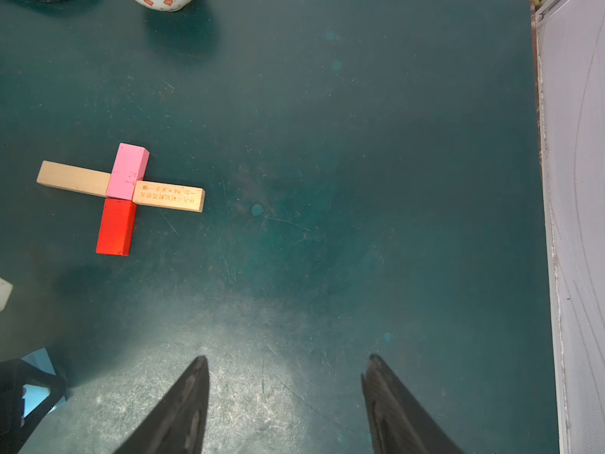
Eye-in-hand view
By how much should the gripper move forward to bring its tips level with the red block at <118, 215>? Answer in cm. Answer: 20.7
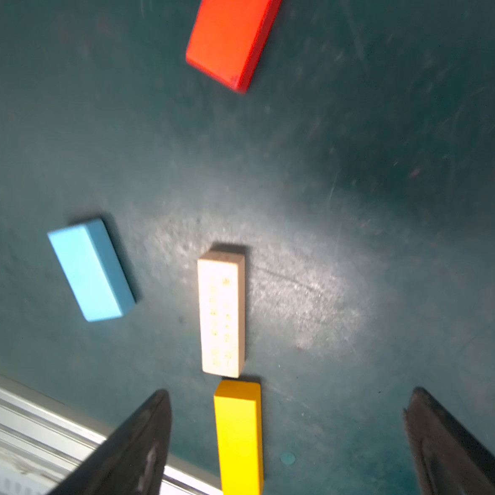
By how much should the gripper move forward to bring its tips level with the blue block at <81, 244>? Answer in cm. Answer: 9.0
